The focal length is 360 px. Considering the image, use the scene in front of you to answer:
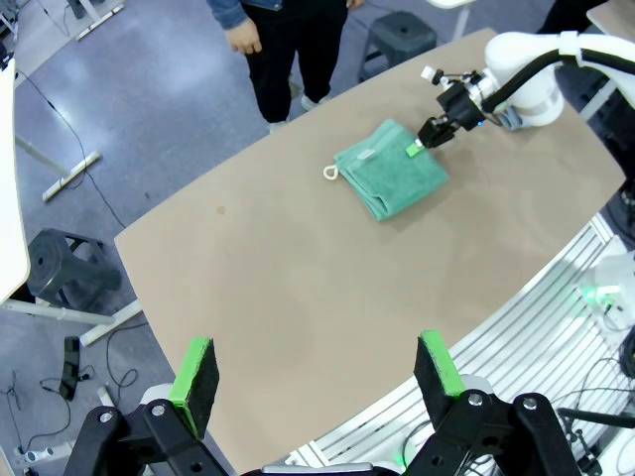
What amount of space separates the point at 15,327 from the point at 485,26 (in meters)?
3.637

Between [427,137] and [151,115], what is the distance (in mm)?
1835

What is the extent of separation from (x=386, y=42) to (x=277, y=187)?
43.50 inches

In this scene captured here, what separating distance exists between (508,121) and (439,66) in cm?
23.2

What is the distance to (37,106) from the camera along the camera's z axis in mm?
2064

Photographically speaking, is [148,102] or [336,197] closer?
[336,197]

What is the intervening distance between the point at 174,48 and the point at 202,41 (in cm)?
21.1

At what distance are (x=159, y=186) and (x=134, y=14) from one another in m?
1.743

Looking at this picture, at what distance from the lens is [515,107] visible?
1.954ft

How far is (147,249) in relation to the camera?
741 millimetres

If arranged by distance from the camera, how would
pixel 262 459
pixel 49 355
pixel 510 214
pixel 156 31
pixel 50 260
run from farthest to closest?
1. pixel 156 31
2. pixel 49 355
3. pixel 50 260
4. pixel 510 214
5. pixel 262 459

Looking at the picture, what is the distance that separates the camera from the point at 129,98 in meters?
1.973

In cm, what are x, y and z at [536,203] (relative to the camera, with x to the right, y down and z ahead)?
(49.8, -9.2, 70.7)

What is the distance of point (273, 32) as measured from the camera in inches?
38.75

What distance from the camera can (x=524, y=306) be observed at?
30.64 inches

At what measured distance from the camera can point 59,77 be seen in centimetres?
211.8

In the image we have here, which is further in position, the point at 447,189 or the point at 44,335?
the point at 44,335

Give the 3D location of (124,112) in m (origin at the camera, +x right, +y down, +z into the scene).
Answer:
(-1.205, -0.832, 1.945)

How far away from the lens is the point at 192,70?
1988 mm

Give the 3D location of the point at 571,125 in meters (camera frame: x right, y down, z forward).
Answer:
(0.688, -0.320, 0.758)

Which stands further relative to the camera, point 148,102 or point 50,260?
point 148,102

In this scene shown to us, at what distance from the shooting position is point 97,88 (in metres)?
2.031

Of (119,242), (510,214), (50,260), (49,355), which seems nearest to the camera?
(510,214)
